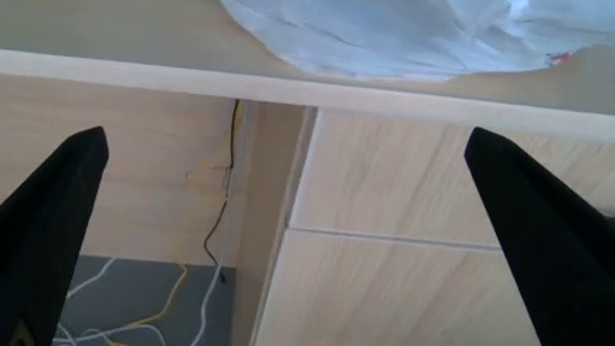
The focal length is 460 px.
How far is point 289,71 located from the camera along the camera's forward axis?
0.287 metres

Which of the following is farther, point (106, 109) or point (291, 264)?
point (106, 109)

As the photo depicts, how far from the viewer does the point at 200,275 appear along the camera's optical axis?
1221 millimetres

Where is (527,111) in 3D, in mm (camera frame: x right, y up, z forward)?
(137, 39, 306)

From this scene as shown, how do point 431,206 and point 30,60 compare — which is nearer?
point 30,60

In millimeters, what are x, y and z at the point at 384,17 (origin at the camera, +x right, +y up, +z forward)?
(43, 88, 268)

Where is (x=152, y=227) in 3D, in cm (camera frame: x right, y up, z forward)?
(-38.4, -13.6, 112.5)

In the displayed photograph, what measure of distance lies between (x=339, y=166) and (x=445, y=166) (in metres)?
0.075

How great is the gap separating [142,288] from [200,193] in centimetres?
33.8

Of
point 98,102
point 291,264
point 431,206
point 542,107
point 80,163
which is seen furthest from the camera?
point 98,102

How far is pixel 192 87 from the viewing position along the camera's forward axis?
285mm

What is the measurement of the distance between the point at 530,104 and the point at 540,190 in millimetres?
224

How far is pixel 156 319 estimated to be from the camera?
1.139 m

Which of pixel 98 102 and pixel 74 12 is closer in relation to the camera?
pixel 74 12

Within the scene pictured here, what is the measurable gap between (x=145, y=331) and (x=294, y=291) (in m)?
0.809

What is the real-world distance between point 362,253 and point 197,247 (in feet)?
2.787

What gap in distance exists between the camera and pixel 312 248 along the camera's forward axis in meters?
0.409

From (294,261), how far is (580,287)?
34.2 cm

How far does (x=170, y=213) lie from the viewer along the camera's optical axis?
3.581ft

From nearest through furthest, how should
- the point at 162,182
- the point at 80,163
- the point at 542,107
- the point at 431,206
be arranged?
the point at 80,163 < the point at 542,107 < the point at 431,206 < the point at 162,182

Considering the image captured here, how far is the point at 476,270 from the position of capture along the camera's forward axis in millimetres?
444

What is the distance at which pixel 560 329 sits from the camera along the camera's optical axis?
97 millimetres

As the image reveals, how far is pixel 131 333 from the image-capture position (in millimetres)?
1106
